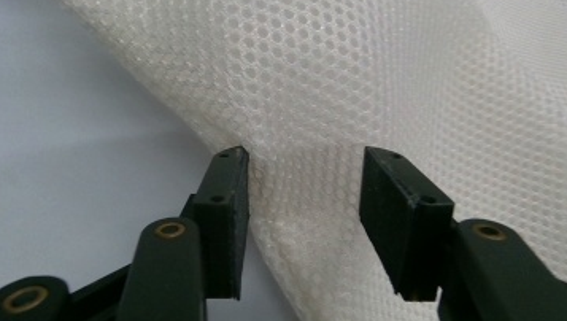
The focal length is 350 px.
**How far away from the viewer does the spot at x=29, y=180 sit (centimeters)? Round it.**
About 12 cm.

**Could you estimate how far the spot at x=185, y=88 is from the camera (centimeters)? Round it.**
It's 12 cm away.

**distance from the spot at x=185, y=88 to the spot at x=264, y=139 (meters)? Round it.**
Somewhere around 0.03 m.

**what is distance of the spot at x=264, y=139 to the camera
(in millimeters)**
I'd say 121 mm.

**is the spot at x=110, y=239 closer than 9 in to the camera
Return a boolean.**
True

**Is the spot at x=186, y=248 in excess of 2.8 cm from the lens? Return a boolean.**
True

